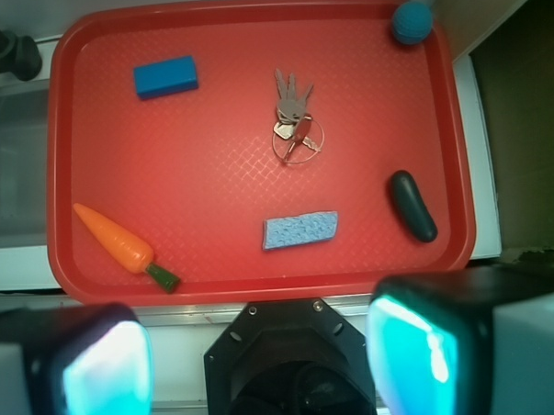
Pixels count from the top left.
Checking: how far is the spot at pixel [118, 148] from my camera right now? Use a full sentence. Along the camera's viewing axis, the spot at pixel [118, 148] is 0.291m out.
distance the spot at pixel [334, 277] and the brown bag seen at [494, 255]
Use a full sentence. This image doesn't seem to have a brown bag in it.
At which pixel can you see the shiny carrot, and how far away, in meters? [116, 239], 0.261m
